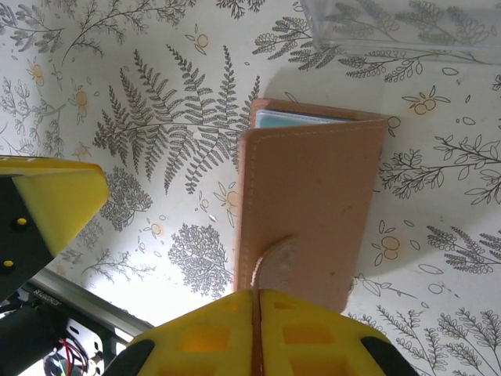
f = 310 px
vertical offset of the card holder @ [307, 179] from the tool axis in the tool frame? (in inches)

You'd move 1.2 in up.

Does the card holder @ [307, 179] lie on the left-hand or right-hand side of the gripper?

That's right.

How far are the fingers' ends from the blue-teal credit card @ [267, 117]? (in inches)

4.2 in away.

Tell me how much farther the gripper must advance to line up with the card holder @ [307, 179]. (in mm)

About 25 mm along the axis.

